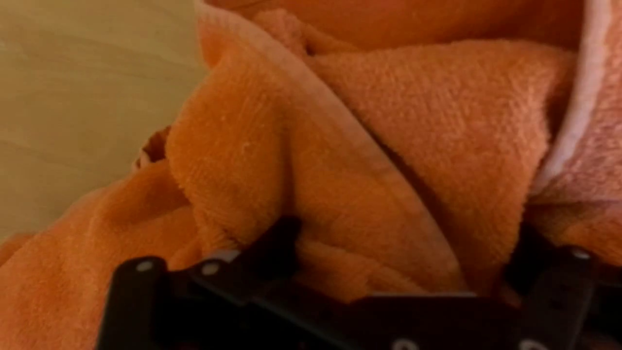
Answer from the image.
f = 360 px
### Measure how far pixel (437, 108) and pixel (367, 197) are from each other. Use millimeters. Format: JSON
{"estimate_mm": 34}

### What's the spatial distance between pixel (280, 91) and pixel (277, 167), in millimeters? Format: JSON
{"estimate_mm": 26}

### Straight-line distance, pixel (551, 115) to pixel (18, 315), in millimeters? Format: JSON
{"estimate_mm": 221}

### What's the range from the camera to pixel (437, 108), in millimeters? Format: JSON
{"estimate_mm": 104}

### Estimate the depth separation of pixel (277, 167) relative to pixel (580, 316). Use millimeters. Format: JSON
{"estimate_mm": 42}

### At what distance from the camera does pixel (280, 91) appear, in millimeters? Format: JSON
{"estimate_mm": 114}

### Depth estimate for pixel (551, 115), please. Use millimeters. Format: JSON
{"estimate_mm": 103}

